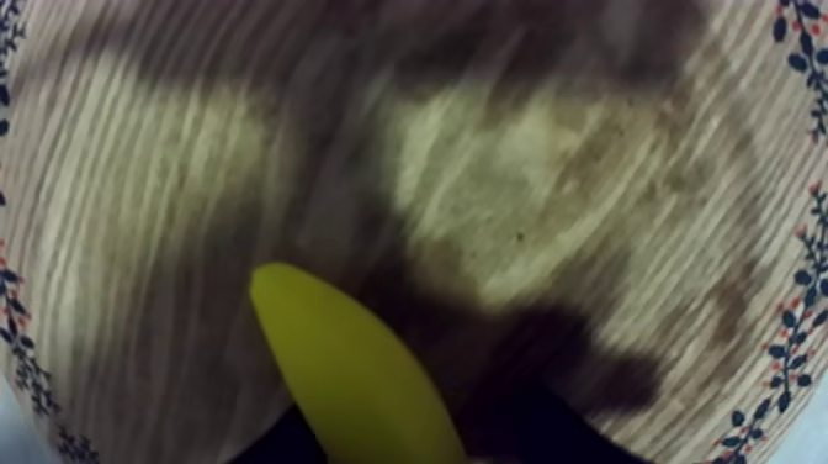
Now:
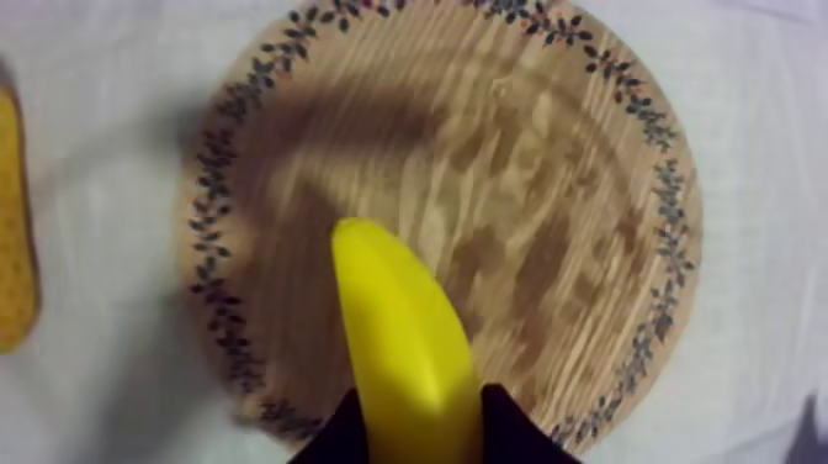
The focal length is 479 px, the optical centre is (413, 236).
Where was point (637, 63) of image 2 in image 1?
out of view
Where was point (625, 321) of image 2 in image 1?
[673, 454]
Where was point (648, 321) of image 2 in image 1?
[708, 460]
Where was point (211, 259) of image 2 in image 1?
out of view
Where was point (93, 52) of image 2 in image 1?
out of view
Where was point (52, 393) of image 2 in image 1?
out of view
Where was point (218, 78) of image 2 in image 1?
out of view
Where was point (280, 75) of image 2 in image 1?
out of view
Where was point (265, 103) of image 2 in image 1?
out of view
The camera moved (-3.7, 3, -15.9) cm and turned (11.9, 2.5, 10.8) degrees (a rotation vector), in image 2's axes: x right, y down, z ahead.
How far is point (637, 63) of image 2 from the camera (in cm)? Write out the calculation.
In image 1: out of view, so can't triangulate
Estimated depth ≈ 27.7 cm
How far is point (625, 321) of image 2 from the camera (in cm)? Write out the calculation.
In image 1: (673, 454)
Lens distortion: too large to triangulate
Estimated depth ≈ 27.9 cm
